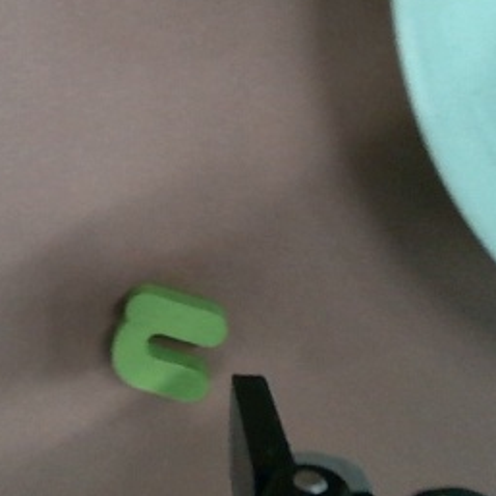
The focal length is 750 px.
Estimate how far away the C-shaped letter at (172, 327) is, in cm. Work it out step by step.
Real size ≈ 2.6 cm
Endpoints: (153, 393), (183, 291)
Size in pixels = √((183 − 153)² + (393 − 291)²) = 106 px
Distance from the camera = focal length × real size / size in pixels = 750 × 2.6 / 106 = 18.4 cm
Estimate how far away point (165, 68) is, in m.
0.17
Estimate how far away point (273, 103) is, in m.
0.17
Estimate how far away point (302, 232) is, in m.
0.18
